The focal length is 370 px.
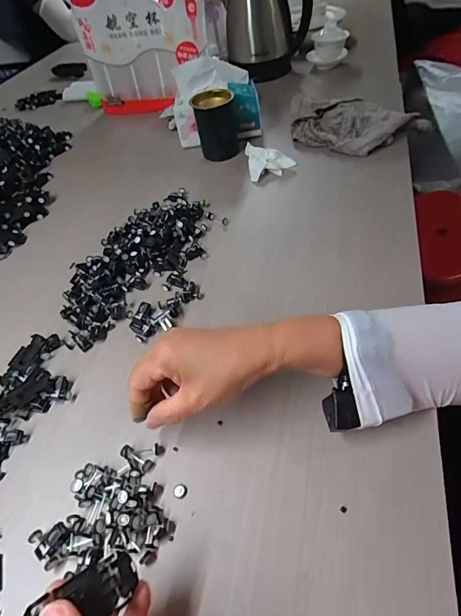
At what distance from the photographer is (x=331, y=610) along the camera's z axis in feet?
0.876

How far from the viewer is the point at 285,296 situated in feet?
2.279

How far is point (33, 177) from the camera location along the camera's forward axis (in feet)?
2.309

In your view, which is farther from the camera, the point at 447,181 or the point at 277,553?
the point at 447,181

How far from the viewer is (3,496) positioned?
13.85 inches

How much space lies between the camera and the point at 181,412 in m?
0.311

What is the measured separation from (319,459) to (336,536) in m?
0.055

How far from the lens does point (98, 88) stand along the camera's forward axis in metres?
0.867

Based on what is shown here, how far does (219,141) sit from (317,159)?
0.612 ft

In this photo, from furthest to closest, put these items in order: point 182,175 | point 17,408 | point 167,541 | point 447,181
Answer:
point 447,181, point 182,175, point 17,408, point 167,541

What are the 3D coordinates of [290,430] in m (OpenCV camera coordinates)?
(0.055, 0.109, 0.335)

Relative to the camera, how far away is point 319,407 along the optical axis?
13.33 inches

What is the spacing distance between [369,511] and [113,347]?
1.003ft

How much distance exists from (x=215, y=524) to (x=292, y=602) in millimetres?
75

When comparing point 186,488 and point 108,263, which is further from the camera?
point 108,263

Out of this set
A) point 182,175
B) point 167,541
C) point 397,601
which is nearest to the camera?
point 397,601

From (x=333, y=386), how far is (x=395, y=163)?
0.460 m

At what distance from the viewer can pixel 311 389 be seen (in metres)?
0.345

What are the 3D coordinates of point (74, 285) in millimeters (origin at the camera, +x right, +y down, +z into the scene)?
(-209, -31, 502)

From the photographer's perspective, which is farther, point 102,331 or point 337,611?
point 102,331

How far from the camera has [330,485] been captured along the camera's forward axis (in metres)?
0.310

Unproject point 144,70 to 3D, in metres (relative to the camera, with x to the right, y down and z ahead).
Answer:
(-0.194, -0.535, 0.813)

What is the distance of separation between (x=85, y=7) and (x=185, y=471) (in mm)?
892
